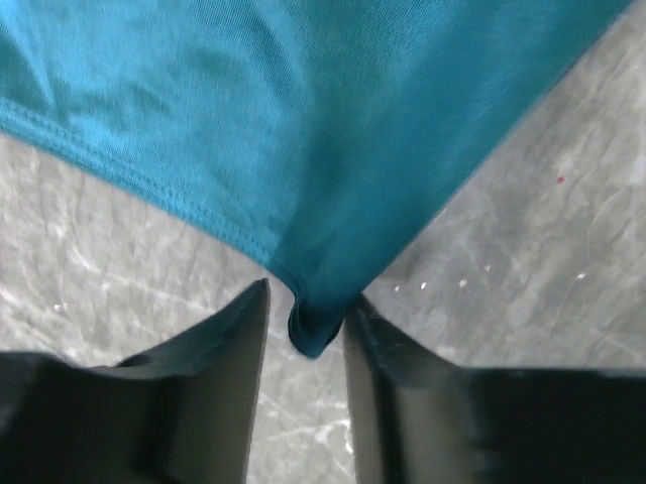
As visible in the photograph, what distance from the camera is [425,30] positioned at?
11.8cm

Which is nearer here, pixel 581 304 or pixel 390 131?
pixel 390 131

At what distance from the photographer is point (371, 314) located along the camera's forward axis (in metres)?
0.108

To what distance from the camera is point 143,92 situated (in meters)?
0.136

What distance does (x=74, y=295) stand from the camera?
18.0 cm

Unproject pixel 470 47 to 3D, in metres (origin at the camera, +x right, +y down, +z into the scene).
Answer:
(0.045, -0.060, 0.118)

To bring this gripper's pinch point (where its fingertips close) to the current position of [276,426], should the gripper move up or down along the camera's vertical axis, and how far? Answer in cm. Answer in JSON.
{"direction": "down", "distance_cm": 7.6}

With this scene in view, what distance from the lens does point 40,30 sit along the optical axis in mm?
132

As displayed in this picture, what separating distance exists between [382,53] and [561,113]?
0.062 metres

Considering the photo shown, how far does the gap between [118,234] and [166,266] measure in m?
0.023

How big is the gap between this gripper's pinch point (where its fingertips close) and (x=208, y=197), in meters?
0.051

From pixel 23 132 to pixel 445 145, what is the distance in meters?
0.154

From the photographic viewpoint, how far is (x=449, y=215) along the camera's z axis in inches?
5.74

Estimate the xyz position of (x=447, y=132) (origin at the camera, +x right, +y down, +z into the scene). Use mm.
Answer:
(41, -37, 130)

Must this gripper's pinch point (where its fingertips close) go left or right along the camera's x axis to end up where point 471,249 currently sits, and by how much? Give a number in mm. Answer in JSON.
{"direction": "right", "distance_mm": 63}

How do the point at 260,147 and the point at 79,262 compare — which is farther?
the point at 79,262

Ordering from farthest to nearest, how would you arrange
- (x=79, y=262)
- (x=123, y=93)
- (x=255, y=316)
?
(x=79, y=262)
(x=123, y=93)
(x=255, y=316)

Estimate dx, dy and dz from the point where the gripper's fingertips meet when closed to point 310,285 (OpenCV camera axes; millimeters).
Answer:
(1, -1, 11)

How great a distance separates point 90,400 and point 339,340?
0.140 m

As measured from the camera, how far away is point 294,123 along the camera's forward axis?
132 mm

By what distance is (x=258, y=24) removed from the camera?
0.121 meters

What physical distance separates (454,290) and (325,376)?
7.2 cm

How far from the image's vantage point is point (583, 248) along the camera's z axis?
0.479 ft

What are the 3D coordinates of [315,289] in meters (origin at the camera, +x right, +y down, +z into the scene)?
(-0.003, 0.018, 0.160)

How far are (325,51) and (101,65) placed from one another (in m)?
0.078

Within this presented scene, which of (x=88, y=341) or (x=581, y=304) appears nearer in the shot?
(x=581, y=304)

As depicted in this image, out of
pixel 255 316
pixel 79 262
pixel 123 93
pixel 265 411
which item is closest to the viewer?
pixel 255 316
